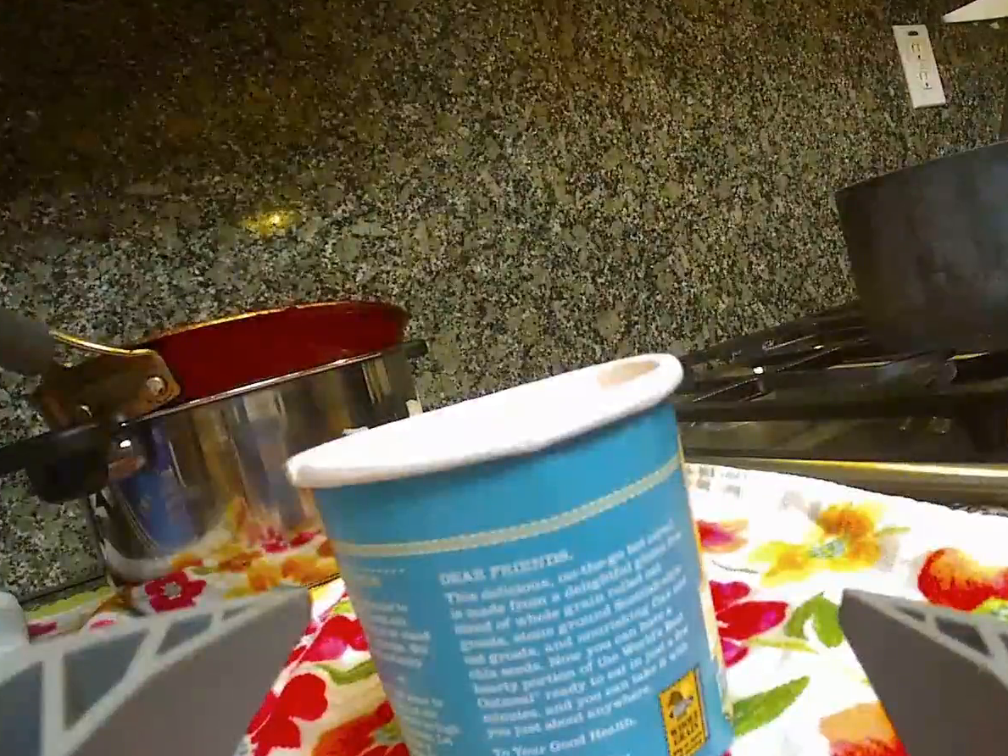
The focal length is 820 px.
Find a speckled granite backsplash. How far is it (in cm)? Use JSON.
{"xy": [583, 151], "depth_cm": 81.2}
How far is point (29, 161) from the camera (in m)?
0.58
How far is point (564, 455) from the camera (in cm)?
14.1
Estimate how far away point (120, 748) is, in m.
0.07
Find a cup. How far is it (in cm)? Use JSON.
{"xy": [515, 548], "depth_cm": 14.3}
